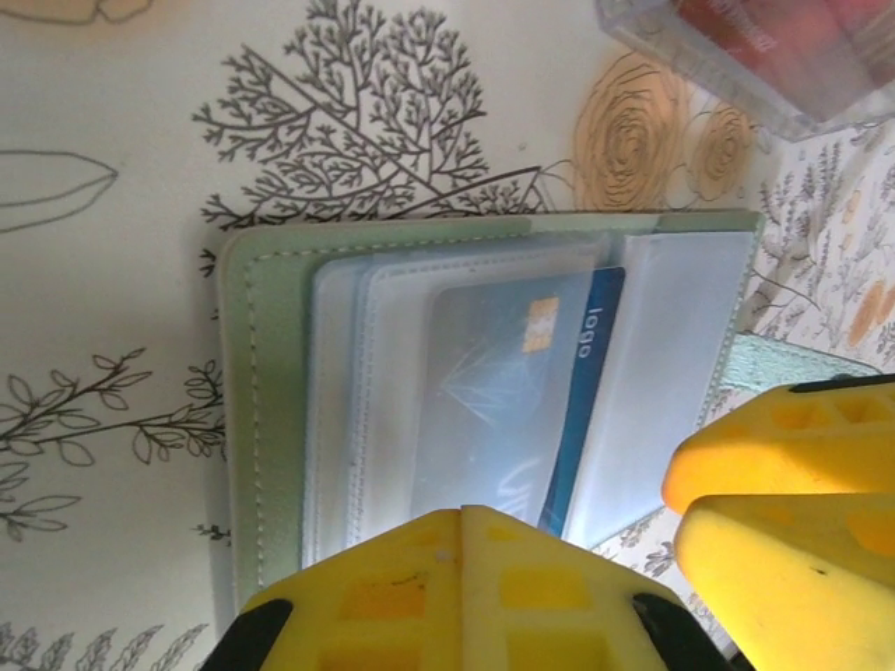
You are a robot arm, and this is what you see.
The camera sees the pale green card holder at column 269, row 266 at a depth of 8 cm.
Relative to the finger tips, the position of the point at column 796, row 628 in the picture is lower.
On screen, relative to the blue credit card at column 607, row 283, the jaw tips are lower.
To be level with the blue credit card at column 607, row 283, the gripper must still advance 4 cm.
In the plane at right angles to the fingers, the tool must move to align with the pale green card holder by 3 cm left and 5 cm up.
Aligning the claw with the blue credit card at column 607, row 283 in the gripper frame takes 3 cm right and 3 cm up.
